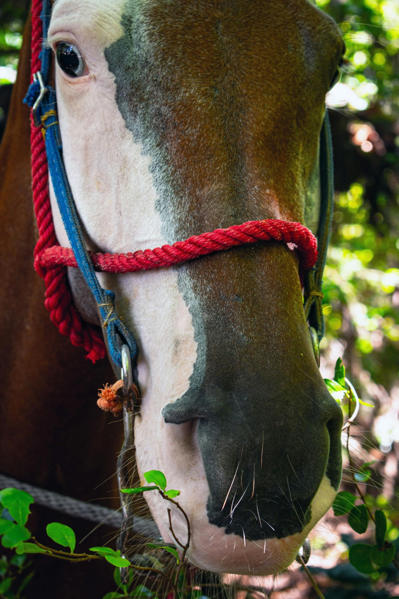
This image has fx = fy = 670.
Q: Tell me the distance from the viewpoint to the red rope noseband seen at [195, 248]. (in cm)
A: 47.0
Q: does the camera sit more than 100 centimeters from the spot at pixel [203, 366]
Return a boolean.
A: False
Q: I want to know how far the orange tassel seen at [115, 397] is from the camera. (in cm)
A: 49.5
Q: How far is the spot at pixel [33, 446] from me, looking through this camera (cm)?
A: 68.8
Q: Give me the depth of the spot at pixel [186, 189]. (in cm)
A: 49.3
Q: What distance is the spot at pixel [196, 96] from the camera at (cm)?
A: 49.8
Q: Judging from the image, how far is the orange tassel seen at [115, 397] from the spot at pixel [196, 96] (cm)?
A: 23.0
